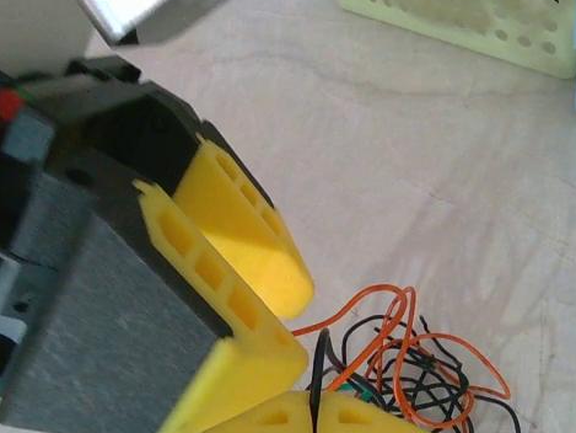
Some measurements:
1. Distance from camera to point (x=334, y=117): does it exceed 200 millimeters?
Yes.
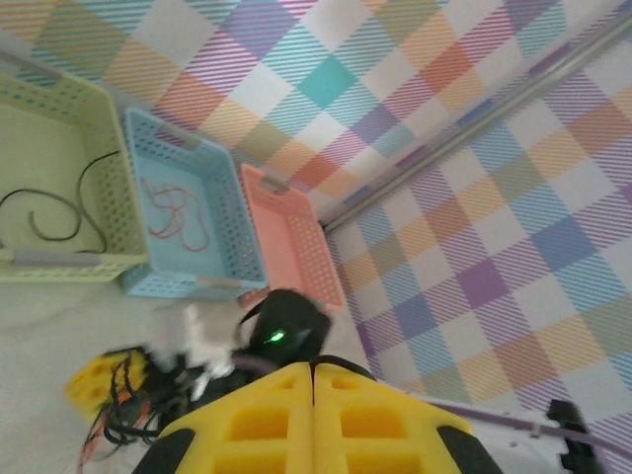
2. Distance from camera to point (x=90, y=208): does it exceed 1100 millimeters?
No.
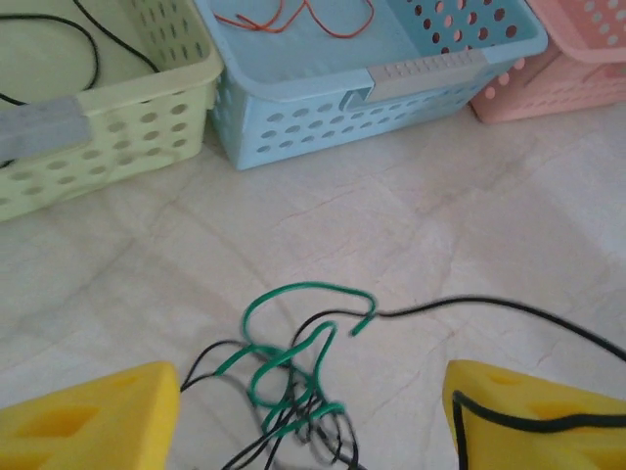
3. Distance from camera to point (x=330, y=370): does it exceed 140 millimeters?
Yes.
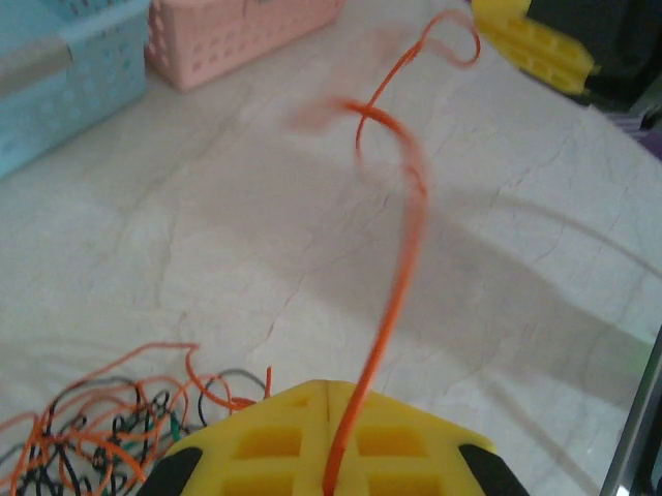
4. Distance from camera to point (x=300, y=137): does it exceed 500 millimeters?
No.
